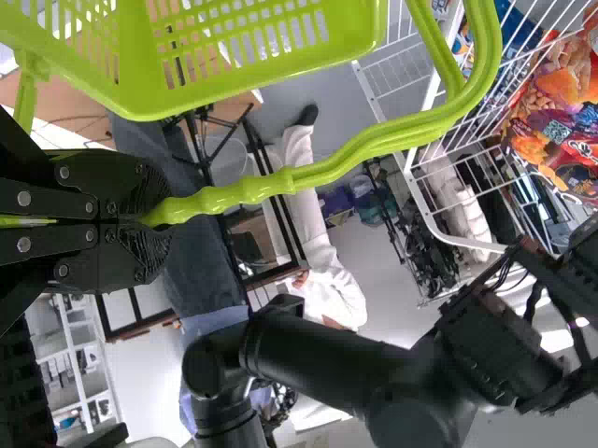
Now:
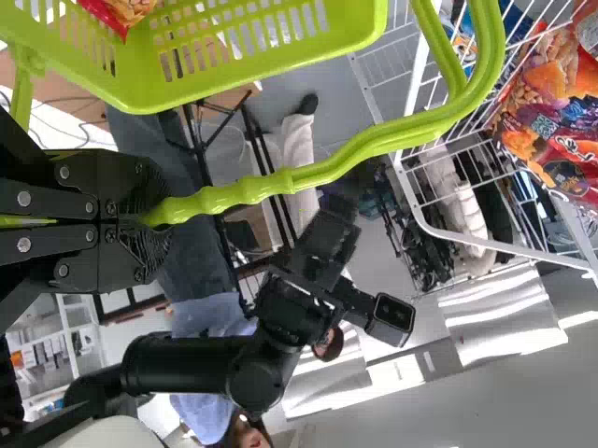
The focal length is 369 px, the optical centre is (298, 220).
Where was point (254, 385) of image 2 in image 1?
moved
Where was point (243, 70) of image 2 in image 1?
moved
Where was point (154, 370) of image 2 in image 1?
moved
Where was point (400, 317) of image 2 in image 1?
moved
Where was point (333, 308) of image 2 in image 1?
moved
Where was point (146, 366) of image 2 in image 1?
moved
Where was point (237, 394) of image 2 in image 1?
moved
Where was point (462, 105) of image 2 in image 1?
moved
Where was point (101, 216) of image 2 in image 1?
on the gripper
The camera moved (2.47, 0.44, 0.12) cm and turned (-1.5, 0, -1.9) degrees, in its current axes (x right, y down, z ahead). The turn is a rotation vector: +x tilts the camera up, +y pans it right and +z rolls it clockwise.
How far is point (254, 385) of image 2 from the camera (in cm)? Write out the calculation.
Match in image 1: it moved, so can't triangulate
Depth by eye ≈ 38.3 cm
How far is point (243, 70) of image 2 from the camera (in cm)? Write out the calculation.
Match in image 1: it moved, so can't triangulate
Depth by eye ≈ 32.7 cm
